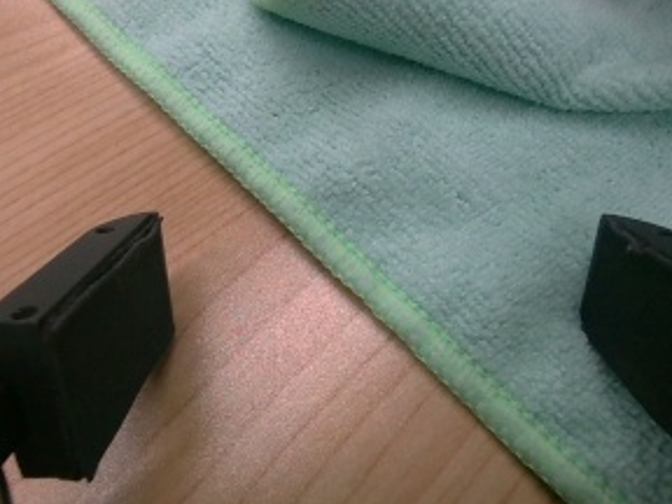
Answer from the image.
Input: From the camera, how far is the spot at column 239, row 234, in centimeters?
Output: approx. 10.8 cm
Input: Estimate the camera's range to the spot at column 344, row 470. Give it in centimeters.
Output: approx. 8.9 cm
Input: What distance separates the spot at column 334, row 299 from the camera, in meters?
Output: approx. 0.102 m
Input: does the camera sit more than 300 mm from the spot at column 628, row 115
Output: no
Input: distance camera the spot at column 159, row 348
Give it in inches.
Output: approx. 3.6 in
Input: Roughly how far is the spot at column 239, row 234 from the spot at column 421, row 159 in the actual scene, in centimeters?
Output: approx. 4.1 cm
